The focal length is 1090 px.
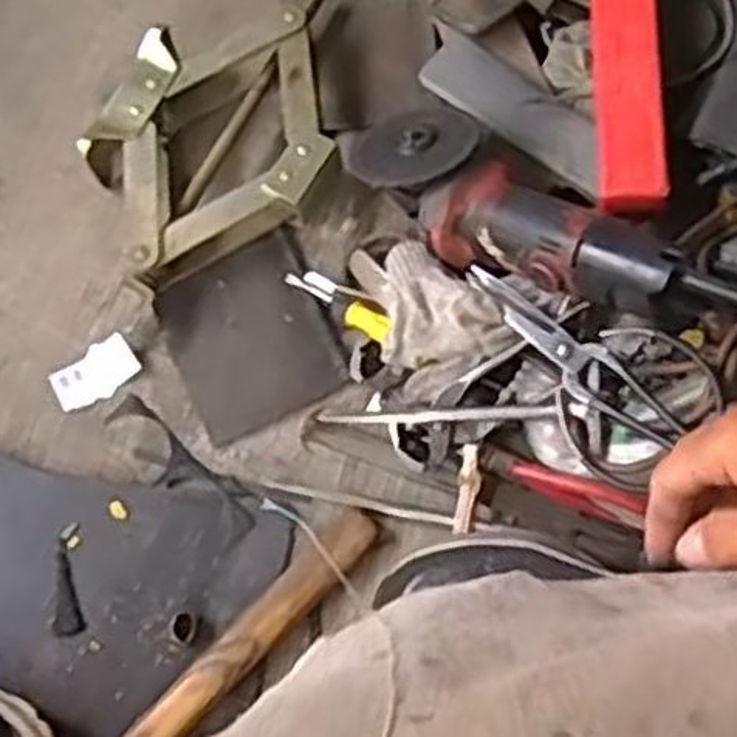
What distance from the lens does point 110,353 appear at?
2.555 feet

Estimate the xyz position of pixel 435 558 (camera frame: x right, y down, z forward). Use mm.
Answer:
(43, 118, 693)

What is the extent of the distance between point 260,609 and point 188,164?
1.118 feet

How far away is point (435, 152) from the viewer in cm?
75.2

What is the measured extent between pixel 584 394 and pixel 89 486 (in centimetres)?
33.7

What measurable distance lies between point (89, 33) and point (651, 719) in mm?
727

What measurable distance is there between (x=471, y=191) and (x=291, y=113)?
160mm

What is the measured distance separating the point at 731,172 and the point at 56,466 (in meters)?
0.49

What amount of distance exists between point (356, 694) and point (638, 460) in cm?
35.9

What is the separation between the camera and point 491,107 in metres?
0.78

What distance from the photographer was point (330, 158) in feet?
2.60

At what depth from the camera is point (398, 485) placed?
741 mm

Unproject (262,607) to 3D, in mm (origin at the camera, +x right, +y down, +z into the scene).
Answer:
(-66, 150, 707)

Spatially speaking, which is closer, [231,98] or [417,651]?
[417,651]

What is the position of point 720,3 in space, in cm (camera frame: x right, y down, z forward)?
(25.8, -26.7, 76.5)

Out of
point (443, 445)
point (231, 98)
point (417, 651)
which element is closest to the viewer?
point (417, 651)

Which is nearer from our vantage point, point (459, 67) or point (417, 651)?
point (417, 651)

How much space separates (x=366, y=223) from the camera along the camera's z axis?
0.80 metres

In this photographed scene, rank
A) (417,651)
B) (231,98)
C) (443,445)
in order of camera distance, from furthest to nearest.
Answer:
(231,98)
(443,445)
(417,651)

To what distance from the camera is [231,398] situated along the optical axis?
75.5 centimetres

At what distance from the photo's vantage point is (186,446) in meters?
0.76

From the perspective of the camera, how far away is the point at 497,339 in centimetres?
71.8
